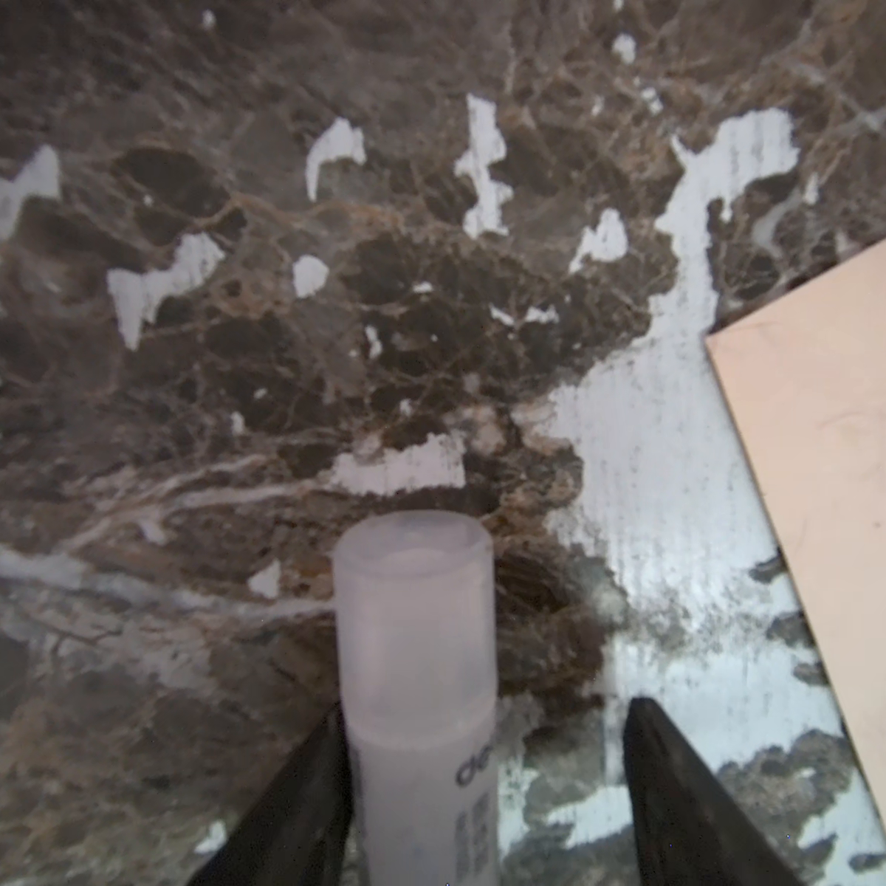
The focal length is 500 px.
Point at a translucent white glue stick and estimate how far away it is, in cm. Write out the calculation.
Location: (413, 814)
Endpoints: (342, 702), (495, 697)
Size in pixels = sqrt((495 - 342)^2 + (702 - 697)^2) = 153 px
Physical size ≈ 2.4 cm
Distance = focal length * physical size / size in pixels = 500 * 2.4 / 153 = 7.8 cm
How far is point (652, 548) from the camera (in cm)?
9.9
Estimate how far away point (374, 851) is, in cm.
7.9
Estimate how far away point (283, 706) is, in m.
0.095
